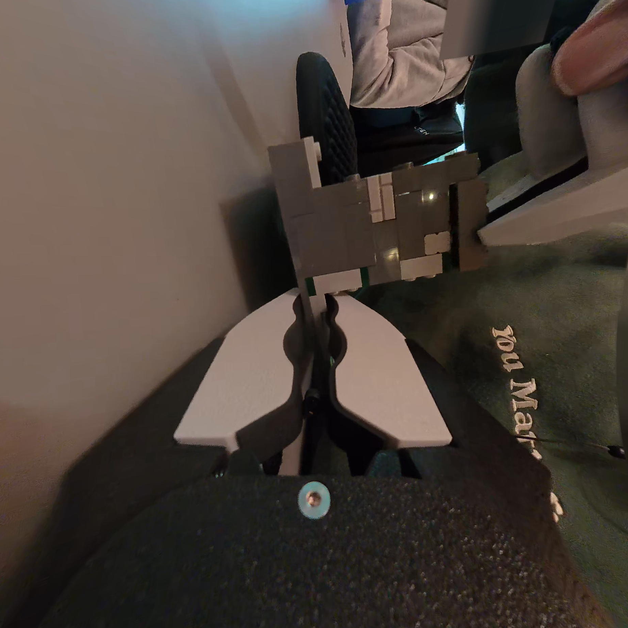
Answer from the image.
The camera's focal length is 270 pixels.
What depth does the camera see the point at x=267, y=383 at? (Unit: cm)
7.7 centimetres

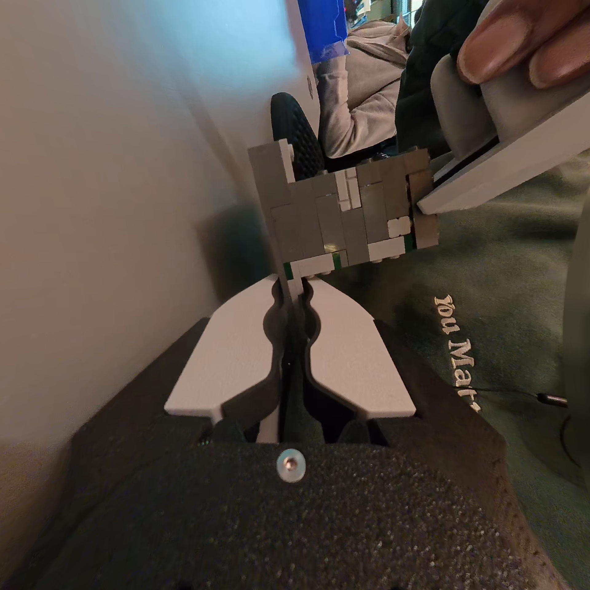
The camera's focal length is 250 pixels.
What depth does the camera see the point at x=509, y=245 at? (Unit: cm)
22.9 centimetres

